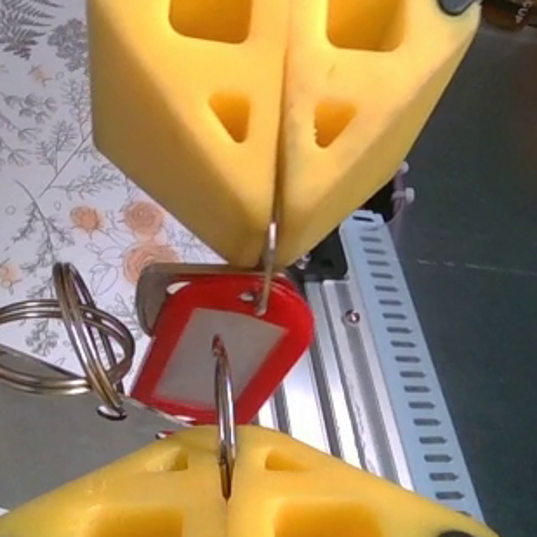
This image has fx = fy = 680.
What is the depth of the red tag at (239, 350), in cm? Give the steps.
Actual size ≈ 2.1 cm
Opposite edges: (157, 322), (289, 368)
Size in the image = sqrt((289 - 157)^2 + (368 - 322)^2) = 140 px
Distance = focal length * actual size / size in the image = 680 * 2.1 / 140 = 10.2 cm
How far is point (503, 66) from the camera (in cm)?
72.2
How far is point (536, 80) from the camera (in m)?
0.721
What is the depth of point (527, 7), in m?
0.756
